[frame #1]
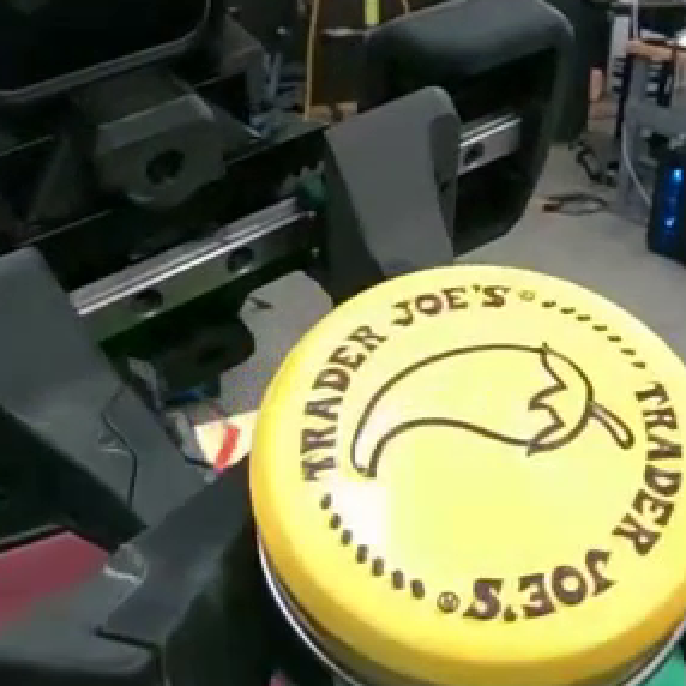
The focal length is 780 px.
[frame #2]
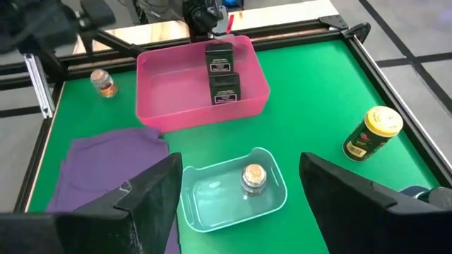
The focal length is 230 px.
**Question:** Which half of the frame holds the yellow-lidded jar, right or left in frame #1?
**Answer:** right

